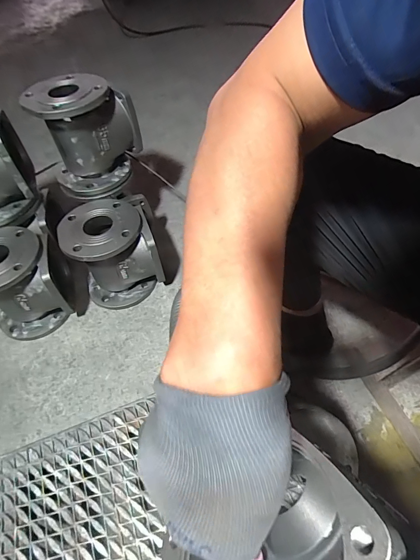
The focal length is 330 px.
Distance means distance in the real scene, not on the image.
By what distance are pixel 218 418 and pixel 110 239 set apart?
0.573m

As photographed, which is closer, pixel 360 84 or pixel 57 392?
pixel 360 84

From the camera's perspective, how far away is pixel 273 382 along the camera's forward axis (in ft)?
0.551

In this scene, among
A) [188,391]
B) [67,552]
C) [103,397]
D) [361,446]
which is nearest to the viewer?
[188,391]

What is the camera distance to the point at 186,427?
17.1 centimetres

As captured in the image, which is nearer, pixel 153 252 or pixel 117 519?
pixel 117 519

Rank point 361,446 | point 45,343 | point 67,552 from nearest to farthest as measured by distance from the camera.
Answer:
1. point 67,552
2. point 361,446
3. point 45,343

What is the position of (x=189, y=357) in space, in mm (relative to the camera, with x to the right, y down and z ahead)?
(-11, 41, 176)

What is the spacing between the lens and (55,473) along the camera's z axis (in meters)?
0.434

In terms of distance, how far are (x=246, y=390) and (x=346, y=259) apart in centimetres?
29.0

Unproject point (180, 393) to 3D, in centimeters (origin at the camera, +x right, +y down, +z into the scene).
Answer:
(-1.5, 5.9, 17.3)

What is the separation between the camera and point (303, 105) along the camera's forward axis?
8.39 inches

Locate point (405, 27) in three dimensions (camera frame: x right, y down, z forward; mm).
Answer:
(95, -123, 162)

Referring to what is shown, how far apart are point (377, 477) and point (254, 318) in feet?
1.855

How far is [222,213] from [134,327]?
0.617 metres

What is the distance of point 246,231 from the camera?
0.645ft

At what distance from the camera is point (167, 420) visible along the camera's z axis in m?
0.179

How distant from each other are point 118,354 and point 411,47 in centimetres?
70.4

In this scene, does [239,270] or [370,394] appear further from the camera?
[370,394]

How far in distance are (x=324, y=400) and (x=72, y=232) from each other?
0.610 metres

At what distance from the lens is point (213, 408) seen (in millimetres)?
163

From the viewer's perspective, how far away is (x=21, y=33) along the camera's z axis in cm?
140.5

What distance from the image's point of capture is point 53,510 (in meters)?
0.409
